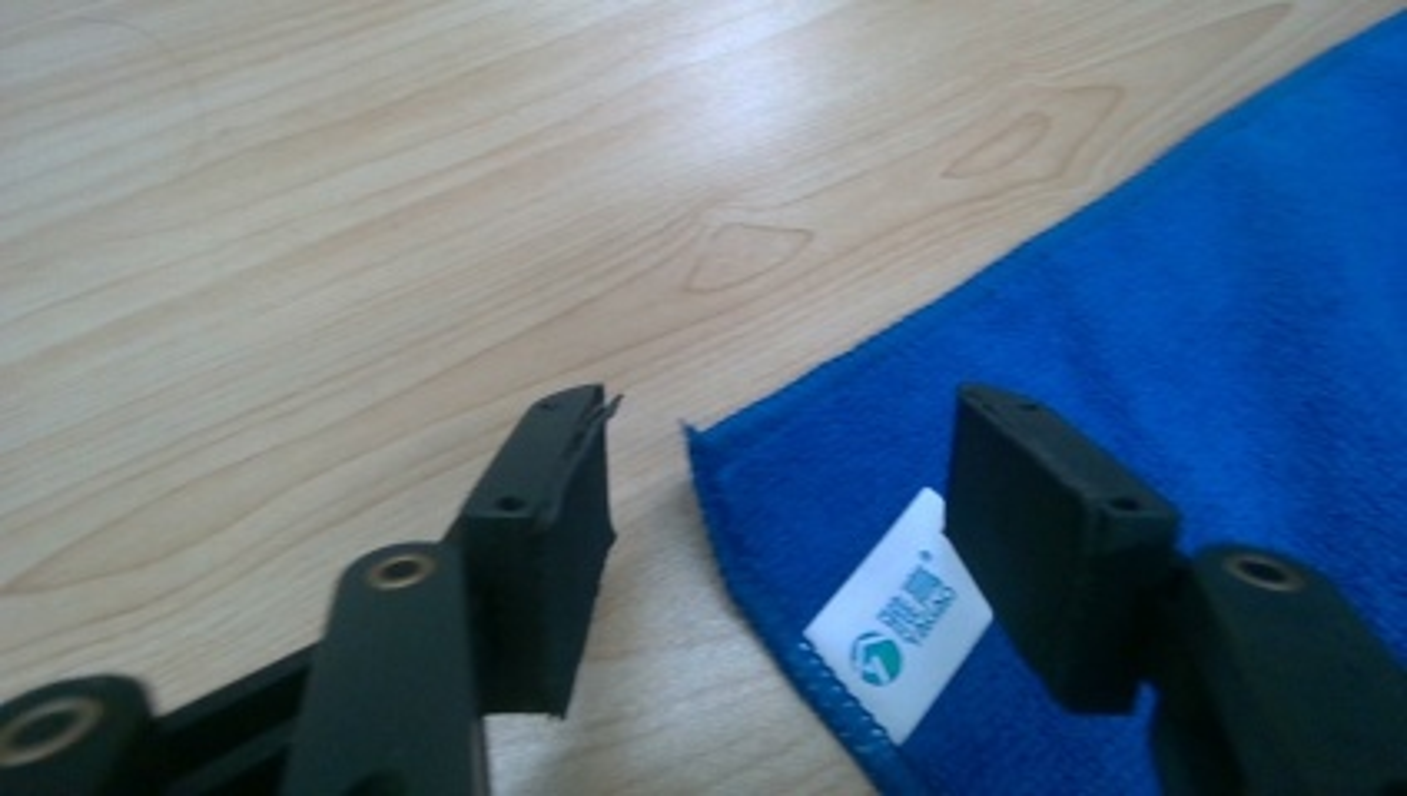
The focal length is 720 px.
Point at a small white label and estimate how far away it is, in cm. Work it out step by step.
Position in the image: (900, 621)
Edges: (856, 568), (963, 658)
Apparent size = sqrt((963 - 856)^2 + (658 - 568)^2) = 140 px
Actual size ≈ 2.1 cm
Distance from the camera = focal length * actual size / apparent size = 720 * 2.1 / 140 = 10.8 cm
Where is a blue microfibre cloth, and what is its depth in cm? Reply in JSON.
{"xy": [1189, 320], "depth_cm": 14.6}
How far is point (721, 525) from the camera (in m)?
0.123
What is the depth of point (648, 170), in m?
0.166
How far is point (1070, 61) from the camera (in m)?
0.190
